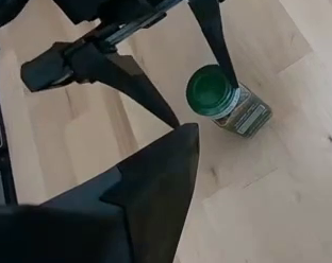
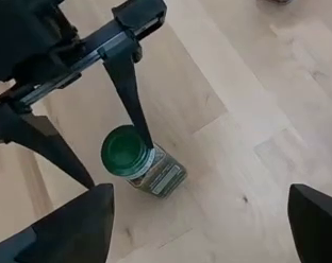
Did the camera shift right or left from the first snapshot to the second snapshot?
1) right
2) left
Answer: 1
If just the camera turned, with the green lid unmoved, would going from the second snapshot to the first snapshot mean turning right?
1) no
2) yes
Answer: 1
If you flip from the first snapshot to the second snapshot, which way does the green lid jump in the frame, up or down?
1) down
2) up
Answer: 1
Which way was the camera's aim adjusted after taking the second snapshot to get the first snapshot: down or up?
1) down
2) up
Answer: 1
